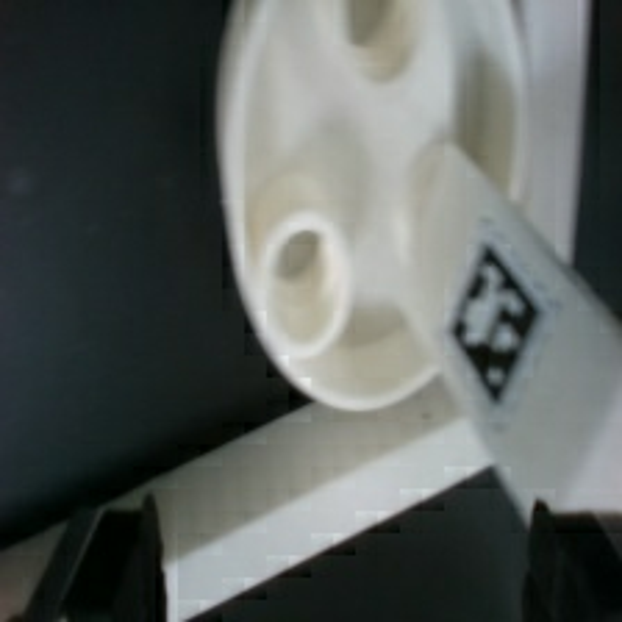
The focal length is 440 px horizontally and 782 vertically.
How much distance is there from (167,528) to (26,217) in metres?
0.08

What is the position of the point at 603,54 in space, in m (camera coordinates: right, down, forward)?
(0.120, -0.059, 0.182)

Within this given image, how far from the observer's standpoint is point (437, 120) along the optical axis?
0.16m

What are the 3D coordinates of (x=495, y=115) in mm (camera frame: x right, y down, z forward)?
(62, -37, 153)

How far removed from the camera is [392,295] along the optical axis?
0.18 m

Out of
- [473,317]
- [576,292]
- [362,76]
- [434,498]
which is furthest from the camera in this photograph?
[434,498]

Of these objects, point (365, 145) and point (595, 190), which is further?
point (595, 190)

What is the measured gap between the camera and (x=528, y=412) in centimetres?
11.8

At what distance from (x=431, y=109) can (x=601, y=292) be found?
0.12 m

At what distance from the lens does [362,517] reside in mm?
186

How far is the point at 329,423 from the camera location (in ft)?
0.62

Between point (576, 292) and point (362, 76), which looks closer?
point (576, 292)

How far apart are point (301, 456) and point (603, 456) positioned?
111 mm

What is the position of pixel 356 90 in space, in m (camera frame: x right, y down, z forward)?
(0.015, -0.043, 0.155)

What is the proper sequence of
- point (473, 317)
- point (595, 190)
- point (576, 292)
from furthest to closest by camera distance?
point (595, 190), point (473, 317), point (576, 292)

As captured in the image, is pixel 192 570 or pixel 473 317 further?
pixel 192 570

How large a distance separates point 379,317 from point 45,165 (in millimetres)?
127

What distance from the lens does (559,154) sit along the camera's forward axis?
0.505 feet

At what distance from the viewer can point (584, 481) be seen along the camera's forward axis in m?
0.11

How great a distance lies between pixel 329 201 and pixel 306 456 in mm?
62

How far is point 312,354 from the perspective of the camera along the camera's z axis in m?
0.15

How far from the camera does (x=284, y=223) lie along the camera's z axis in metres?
0.15
